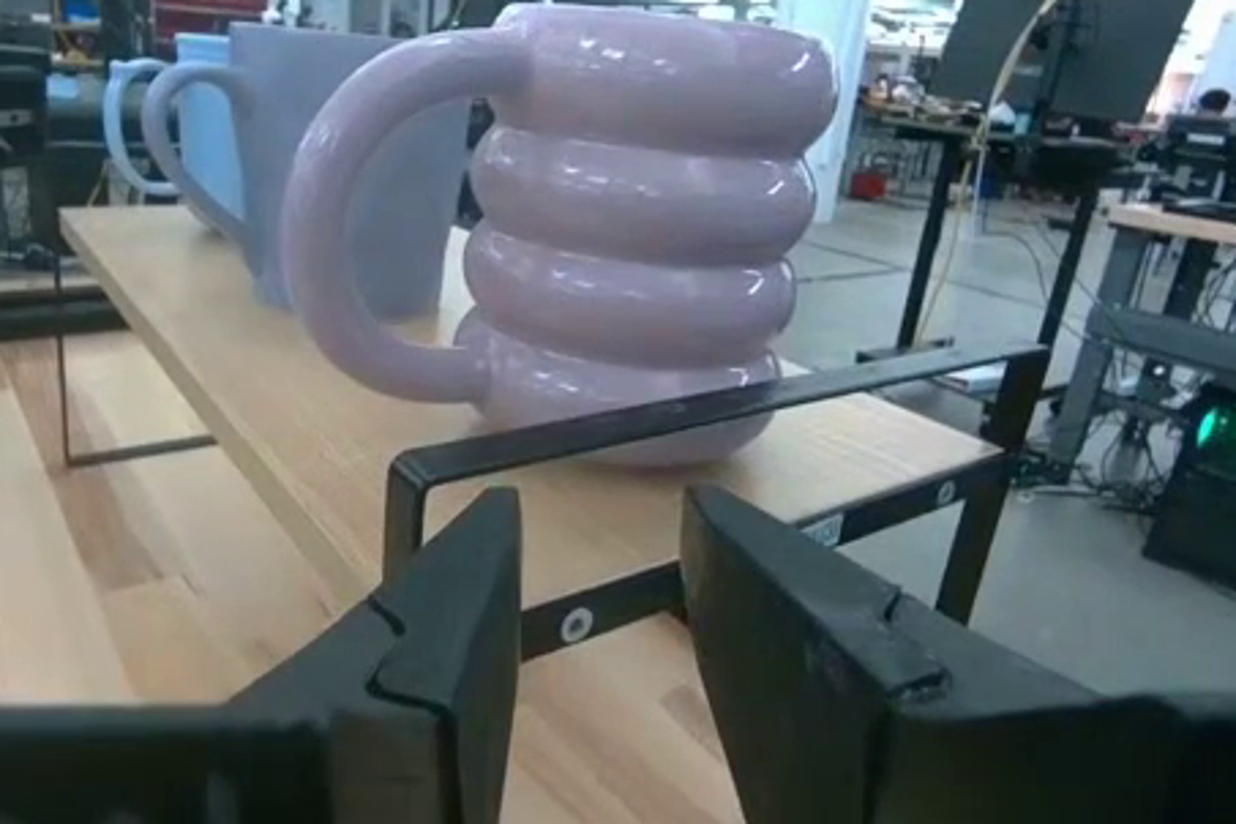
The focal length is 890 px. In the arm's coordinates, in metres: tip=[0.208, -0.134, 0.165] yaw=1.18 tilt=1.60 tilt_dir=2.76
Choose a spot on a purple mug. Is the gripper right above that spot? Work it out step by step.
Purple mug: pixel (637, 225)
Going straight down, the gripper lands: below the picture
Offset right in the picture: about 0.014 m
Offset up in the picture: about 0.101 m
Picture right, in the arm's axes = (cos(yaw), sin(yaw)) = (cos(1.18), sin(1.18)) = (0.381, 0.925)
Picture up, in the arm's axes = (-sin(yaw), cos(yaw)) = (-0.925, 0.381)
Move = offset right * picture right + offset up * picture up = 0.014 * (0.381, 0.925) + 0.101 * (-0.925, 0.381) = (-0.088, 0.051) m
Target = tip + move = (0.208, -0.134) + (-0.088, 0.051) = (0.120, -0.083) m
Length of the move = sqrt((-0.088)^2 + 0.051^2) = 0.102 m
Lined up (within 0.02 m)? 0.102 >= 0.02, so no
